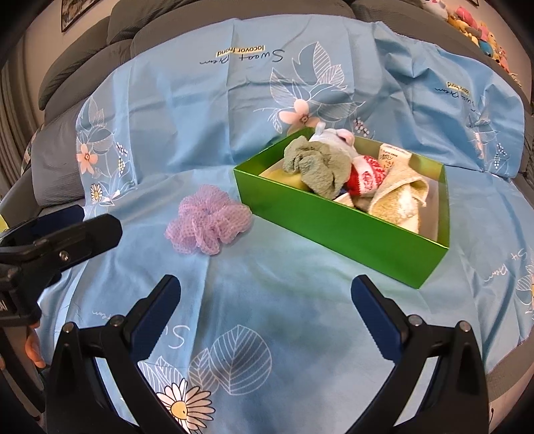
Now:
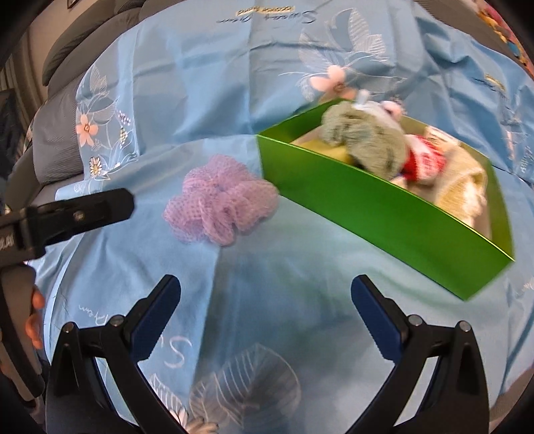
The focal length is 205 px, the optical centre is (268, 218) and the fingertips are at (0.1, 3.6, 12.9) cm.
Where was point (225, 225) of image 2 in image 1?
[213, 240]
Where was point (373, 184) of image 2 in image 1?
[319, 203]
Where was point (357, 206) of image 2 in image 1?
[311, 219]
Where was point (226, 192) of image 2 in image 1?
[212, 214]
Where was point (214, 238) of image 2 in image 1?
[205, 249]
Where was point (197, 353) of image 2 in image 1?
[194, 335]
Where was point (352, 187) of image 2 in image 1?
[304, 206]
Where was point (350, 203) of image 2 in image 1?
[305, 218]
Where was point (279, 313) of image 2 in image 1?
[255, 302]
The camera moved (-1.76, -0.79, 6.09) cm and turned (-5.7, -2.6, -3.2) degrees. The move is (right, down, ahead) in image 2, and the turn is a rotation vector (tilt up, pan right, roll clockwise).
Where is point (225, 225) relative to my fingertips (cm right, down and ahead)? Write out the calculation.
Match in image 1: (213, 240)
Lens distortion: small
Without the rotation = (213, 240) rotated by (5.7, 2.6, 3.2) degrees = (223, 217)
Disparity in y = 217 - 225 = -8 px, too small to triangulate
Depth by eye ≈ 18.0 cm
Right of the camera = (x - centre x) * depth / focal length = (225 - 268) * 18.0 / 205 = -3.8 cm
Down from the camera = (y - centre y) * depth / focal length = (225 - 218) * 18.0 / 205 = 0.6 cm
From the fingertips = (right, down, depth) - fingertips = (-3.8, 0.6, 18.0) - (0.1, 3.6, 12.9) = (-3.9, -3.0, 5.1) cm
Between the fingers? no
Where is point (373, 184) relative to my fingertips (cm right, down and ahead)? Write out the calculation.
Match in image 1: (319, 203)
Lens distortion: too large to triangulate
Depth by eye ≈ 13.7 cm
Right of the camera ≈ 7.9 cm
Down from the camera ≈ -2.5 cm
From the fingertips = (right, down, depth) - fingertips = (7.9, -2.5, 13.7) - (0.1, 3.6, 12.9) = (7.8, -6.1, 0.8) cm
Between the fingers? no
